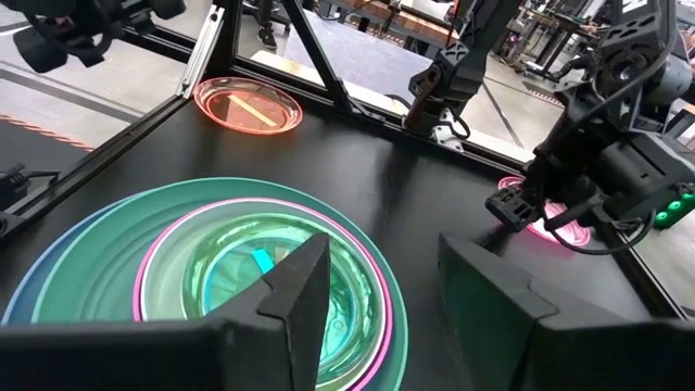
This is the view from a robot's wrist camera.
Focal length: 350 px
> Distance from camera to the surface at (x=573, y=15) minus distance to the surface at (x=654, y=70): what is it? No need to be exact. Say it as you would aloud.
Four hundred fifty centimetres
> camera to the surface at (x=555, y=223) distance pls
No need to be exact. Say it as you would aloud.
Forty-three centimetres
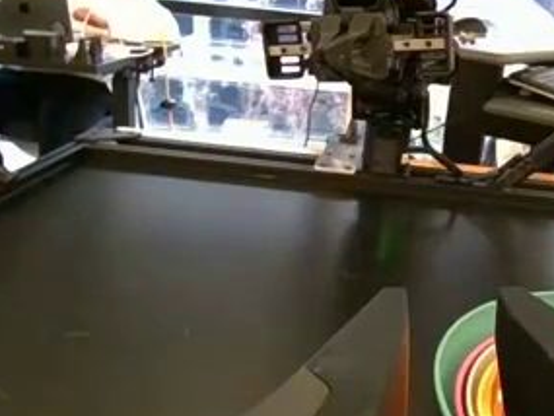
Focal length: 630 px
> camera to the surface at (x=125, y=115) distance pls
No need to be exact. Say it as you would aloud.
Two hundred thirty-four centimetres
